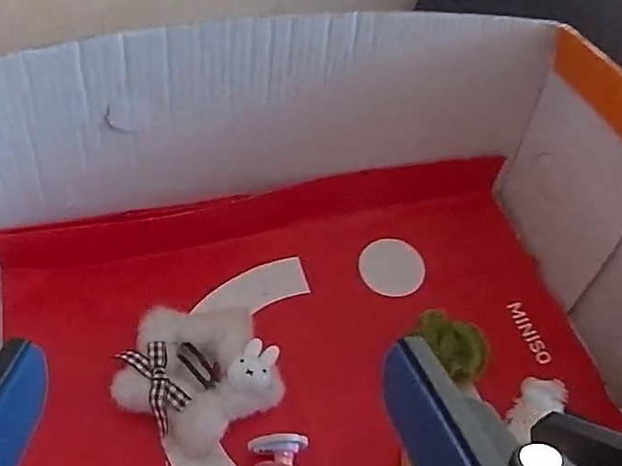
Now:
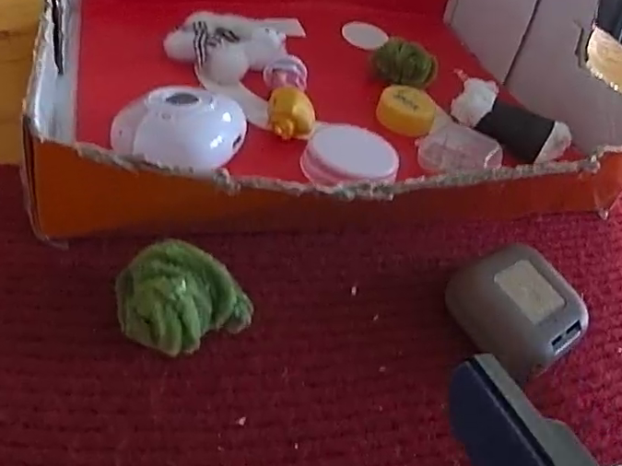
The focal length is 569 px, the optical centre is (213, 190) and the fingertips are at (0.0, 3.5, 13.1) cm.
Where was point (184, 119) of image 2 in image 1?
out of view
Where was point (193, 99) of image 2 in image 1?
out of view
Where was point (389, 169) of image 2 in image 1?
out of view
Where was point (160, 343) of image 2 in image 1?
out of view
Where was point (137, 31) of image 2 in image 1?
[81, 328]
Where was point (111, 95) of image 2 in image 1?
out of view
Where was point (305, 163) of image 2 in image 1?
out of view
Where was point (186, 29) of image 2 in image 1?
[139, 361]
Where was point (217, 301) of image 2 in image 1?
out of view
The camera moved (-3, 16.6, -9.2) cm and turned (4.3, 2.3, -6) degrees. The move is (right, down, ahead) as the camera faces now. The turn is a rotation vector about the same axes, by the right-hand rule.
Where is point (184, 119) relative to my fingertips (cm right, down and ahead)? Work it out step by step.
Match in image 1: out of view, so can't triangulate
Depth: about 20.8 cm
Right of the camera = (x - centre x) * depth / focal length = (184 - 213) * 20.8 / 569 = -1.1 cm
Down from the camera = (y - centre y) * depth / focal length = (119 - 190) * 20.8 / 569 = -2.6 cm
From the fingertips = (right, down, depth) - fingertips = (-1.1, -2.6, 20.8) - (0.0, 3.5, 13.1) = (-1.1, -6.1, 7.7) cm
Between the fingers? no
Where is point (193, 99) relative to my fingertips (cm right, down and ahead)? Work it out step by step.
Match in image 1: out of view, so can't triangulate
Depth: about 21.8 cm
Right of the camera = (x - centre x) * depth / focal length = (193 - 213) * 21.8 / 569 = -0.8 cm
Down from the camera = (y - centre y) * depth / focal length = (99 - 190) * 21.8 / 569 = -3.5 cm
From the fingertips = (right, down, depth) - fingertips = (-0.8, -3.5, 21.8) - (0.0, 3.5, 13.1) = (-0.8, -7.0, 8.7) cm
Between the fingers? no
